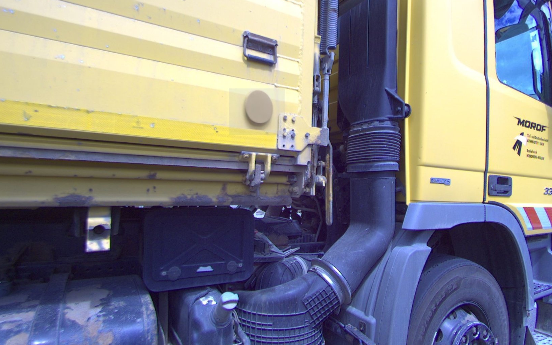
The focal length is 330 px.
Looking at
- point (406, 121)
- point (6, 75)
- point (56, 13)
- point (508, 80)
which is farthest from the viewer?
point (508, 80)

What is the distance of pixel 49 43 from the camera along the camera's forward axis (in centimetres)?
116

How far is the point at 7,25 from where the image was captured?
3.54ft

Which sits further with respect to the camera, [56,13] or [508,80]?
[508,80]

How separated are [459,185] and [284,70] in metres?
1.02

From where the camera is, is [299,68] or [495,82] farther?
[495,82]

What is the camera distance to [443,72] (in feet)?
5.08

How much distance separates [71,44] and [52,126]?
0.28 metres

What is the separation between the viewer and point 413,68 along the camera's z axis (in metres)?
1.57

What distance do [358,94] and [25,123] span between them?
59.2 inches

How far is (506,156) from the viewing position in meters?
1.98

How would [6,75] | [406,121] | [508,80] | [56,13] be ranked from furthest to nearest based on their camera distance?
[508,80] > [406,121] > [56,13] > [6,75]

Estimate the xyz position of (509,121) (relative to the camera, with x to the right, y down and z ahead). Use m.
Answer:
(1.43, -0.30, 1.97)

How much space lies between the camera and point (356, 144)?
1637mm

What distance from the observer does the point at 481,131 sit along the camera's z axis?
1780 millimetres

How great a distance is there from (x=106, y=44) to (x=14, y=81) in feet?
1.04

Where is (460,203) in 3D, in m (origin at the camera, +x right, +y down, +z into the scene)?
(0.97, 0.16, 1.70)

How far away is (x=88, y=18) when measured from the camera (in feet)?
4.00

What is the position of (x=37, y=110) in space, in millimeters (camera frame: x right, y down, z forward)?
(-768, -192, 1115)

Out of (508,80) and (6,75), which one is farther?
(508,80)

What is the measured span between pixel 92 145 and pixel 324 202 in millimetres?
1419

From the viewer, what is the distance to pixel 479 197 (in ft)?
5.65

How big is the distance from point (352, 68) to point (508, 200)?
4.16ft
